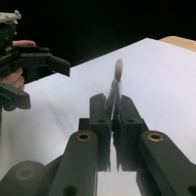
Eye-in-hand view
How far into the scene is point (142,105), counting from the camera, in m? 0.335
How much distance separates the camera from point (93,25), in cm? 87.3
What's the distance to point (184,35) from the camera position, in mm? 1153
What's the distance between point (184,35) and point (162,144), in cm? 128.3
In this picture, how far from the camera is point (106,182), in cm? 23.0
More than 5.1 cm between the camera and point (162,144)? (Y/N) Y
